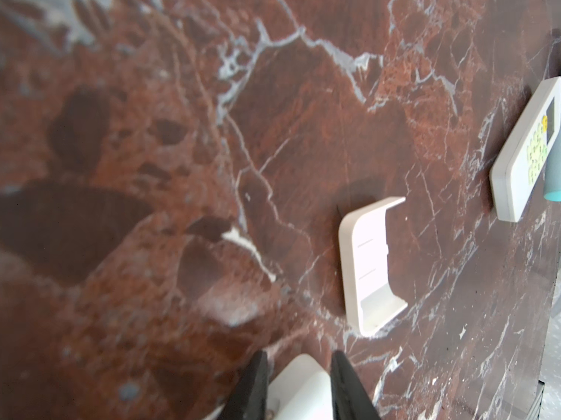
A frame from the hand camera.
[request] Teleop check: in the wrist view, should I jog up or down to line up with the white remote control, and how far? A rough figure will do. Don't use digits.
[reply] up four centimetres
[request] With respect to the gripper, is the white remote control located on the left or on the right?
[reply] right
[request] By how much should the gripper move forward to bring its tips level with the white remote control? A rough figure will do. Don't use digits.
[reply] thirteen centimetres
